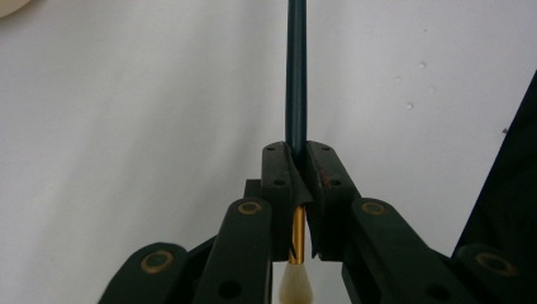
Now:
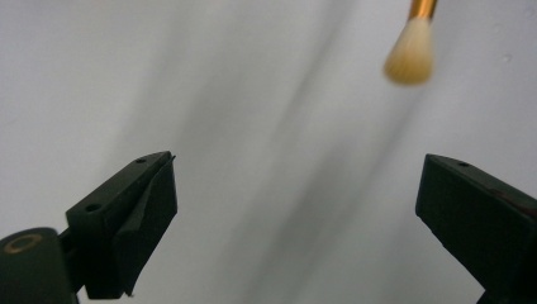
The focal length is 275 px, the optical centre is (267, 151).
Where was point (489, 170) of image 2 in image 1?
[410, 206]
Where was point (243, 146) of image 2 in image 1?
[176, 207]
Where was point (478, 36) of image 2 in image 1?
[383, 85]
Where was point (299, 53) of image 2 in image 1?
[222, 112]
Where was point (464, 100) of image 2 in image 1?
[380, 144]
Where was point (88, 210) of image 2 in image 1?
on the gripper
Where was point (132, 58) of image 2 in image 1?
[49, 128]
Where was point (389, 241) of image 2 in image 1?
[329, 285]
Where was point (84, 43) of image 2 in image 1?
out of view
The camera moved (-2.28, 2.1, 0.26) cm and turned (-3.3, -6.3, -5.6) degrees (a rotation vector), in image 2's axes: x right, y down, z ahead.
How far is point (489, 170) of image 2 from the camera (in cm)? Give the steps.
Same point in image 1: (410, 206)
Lens distortion: small
Without the rotation = (410, 206) rotated by (3.3, 6.3, 5.6) degrees = (443, 209)
Parallax in x = 443 - 489 = -46 px
Pixels from centre = 443 - 267 = 176 px
Depth = (focal length × move right - pixels from centre × move ahead) / parallax = (275 × (-2.28) - 176 × 0.26) / (-46) = (-627 - 45.76) / (-46) = -672.76 / (-46) = 14.6 cm
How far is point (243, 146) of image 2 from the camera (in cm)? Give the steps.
Same point in image 1: (176, 207)
Lens distortion: small
Without the rotation = (176, 207) rotated by (3.3, 6.3, 5.6) degrees = (205, 182)
Parallax in x = 205 - 243 = -38 px
Pixels from centre = 205 - 267 = -62 px
Depth = (focal length × move right - pixels from centre × move ahead) / parallax = (275 × (-2.28) - (-62) × 0.26) / (-38) = (-627 - (-16.12)) / (-38) = -610.88 / (-38) = 16.1 cm
